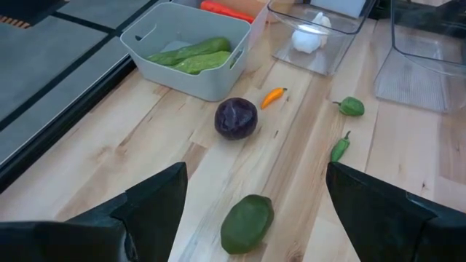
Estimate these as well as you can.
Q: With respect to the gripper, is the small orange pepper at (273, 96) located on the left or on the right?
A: right
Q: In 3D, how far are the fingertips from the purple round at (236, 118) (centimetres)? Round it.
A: 23
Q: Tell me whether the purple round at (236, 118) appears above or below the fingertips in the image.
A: above
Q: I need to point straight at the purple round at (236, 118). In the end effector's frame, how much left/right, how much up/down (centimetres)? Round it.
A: 1 to the left, then 4 down
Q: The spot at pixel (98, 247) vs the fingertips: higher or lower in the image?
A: lower
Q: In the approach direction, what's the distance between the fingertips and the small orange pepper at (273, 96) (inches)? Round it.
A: 12
